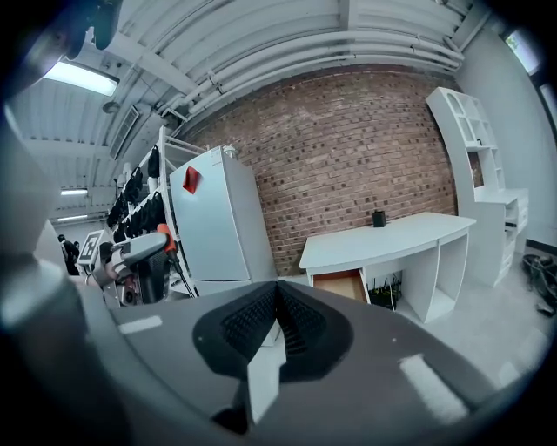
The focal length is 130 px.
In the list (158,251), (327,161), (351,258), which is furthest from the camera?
(327,161)

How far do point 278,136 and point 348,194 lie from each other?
89.7 cm

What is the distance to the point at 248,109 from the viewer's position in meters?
1.248

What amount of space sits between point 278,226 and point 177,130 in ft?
6.381

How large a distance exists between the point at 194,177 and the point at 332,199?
1.117 meters

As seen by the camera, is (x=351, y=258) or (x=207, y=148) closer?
(x=351, y=258)

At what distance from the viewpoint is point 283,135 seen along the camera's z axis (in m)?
1.191

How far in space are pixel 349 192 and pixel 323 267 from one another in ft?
2.582

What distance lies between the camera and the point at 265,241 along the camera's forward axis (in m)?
1.169

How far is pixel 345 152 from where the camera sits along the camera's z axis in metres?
1.063

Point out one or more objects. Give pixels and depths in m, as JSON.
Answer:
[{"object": "screwdriver", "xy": [170, 245], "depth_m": 0.177}]

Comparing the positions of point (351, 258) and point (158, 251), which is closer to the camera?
point (158, 251)

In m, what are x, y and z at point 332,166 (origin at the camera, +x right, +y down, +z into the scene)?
(0.494, -0.472, 1.112)

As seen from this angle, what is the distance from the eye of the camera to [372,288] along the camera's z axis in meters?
1.052

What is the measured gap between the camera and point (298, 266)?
4.274 feet

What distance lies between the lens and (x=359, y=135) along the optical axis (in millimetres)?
1003

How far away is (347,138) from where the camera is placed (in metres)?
1.039

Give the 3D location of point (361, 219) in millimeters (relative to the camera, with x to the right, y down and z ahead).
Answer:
(761, 9, 1095)
